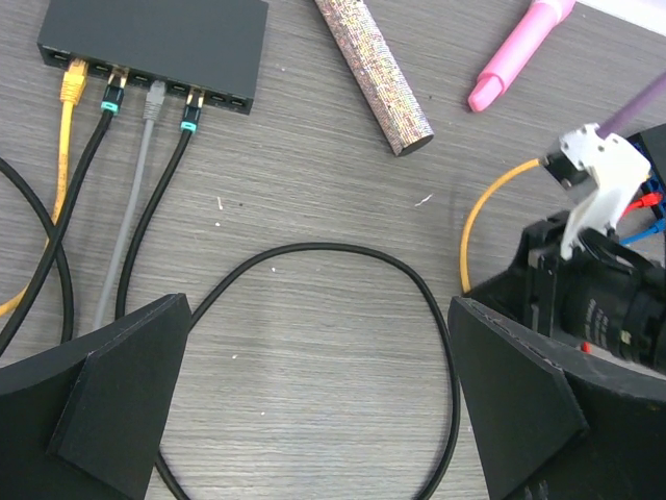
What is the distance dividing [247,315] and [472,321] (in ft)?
0.779

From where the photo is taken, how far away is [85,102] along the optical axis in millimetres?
341

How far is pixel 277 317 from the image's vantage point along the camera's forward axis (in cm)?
34.7

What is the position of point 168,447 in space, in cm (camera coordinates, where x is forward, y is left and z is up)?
(29.8, 11.1, -13.3)

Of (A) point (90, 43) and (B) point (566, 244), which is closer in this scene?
(B) point (566, 244)

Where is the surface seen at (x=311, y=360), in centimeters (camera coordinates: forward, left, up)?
(34.7, 1.7, -8.6)

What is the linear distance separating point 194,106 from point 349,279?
0.611ft

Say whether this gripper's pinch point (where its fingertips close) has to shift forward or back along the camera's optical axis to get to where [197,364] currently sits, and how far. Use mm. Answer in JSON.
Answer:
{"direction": "forward", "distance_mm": 169}

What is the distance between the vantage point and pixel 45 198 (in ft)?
1.029

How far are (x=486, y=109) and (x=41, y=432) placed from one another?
494 mm

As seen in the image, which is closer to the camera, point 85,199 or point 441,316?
point 85,199

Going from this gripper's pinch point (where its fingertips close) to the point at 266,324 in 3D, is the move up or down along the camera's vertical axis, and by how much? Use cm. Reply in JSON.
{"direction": "down", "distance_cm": 3.8}

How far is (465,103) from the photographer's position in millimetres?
473

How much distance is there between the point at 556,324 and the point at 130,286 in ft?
0.963

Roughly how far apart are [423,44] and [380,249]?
0.781ft

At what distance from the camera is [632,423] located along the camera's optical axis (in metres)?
0.063

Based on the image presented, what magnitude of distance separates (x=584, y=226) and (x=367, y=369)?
7.36 inches

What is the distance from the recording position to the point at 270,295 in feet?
1.148

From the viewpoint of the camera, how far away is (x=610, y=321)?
0.893ft

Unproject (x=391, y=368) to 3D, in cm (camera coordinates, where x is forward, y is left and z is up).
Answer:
(36.7, -4.8, -9.6)

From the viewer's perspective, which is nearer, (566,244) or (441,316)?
(566,244)

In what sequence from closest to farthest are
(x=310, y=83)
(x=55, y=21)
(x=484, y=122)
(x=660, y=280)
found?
(x=660, y=280) < (x=55, y=21) < (x=310, y=83) < (x=484, y=122)

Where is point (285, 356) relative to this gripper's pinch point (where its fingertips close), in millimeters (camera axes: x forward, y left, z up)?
(191, 30, -62)

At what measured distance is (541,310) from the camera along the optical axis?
0.302 m

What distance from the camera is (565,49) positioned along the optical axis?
0.553 m

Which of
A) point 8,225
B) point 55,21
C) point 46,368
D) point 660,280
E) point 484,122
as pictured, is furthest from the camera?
point 484,122

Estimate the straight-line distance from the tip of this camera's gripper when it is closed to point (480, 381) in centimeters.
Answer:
5.6
